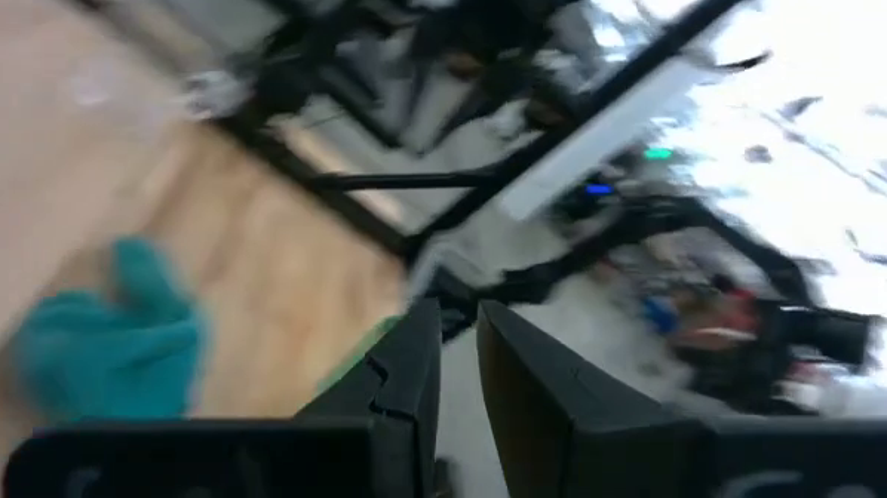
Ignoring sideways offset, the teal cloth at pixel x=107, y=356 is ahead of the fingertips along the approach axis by 20 centimetres.
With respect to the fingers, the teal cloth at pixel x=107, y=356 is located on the left.
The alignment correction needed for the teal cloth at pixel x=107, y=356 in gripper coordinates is 24 centimetres left and 15 centimetres down.
